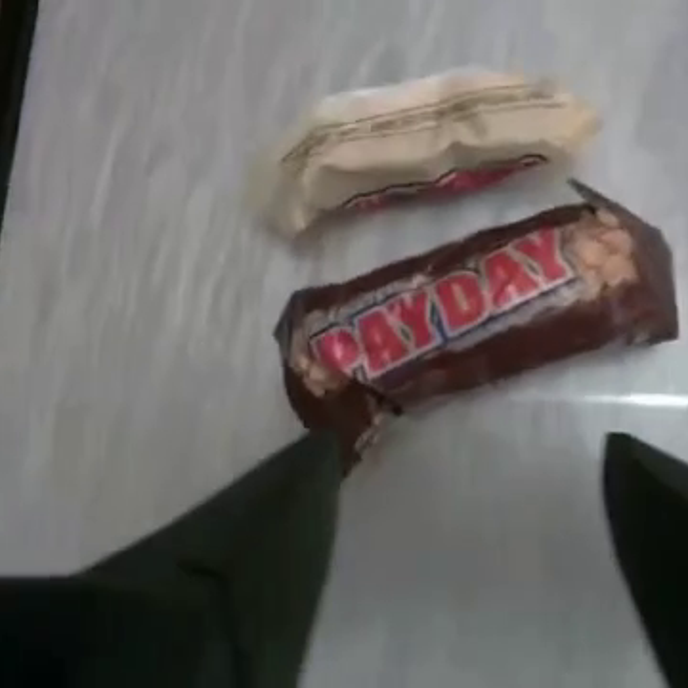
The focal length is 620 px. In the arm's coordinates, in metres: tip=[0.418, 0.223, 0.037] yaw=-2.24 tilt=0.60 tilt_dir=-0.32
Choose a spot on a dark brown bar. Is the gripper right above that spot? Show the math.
Dark brown bar: at (473, 314)
Spot straight below the gripper: (499, 457)
Error right in the image ≈ -0.003 m
Error up in the image ≈ 0.027 m
Image right, in the arm's axes = (cos(yaw), sin(yaw)) = (cos(-2.24), sin(-2.24)) = (-0.620, -0.784)
Image up, in the arm's axes = (-sin(yaw), cos(yaw)) = (0.784, -0.620)
Move = error right × image right + error up × image up = -0.003 × (-0.620, -0.784) + 0.027 × (0.784, -0.620) = (0.023, -0.014) m
Target = tip + move = (0.418, 0.223) + (0.023, -0.014) = (0.441, 0.209) m
Length of the move = √(0.023² + (-0.014)²) = 0.027 m
Lined up (within 0.02 m)? 0.027 ≥ 0.02, so no
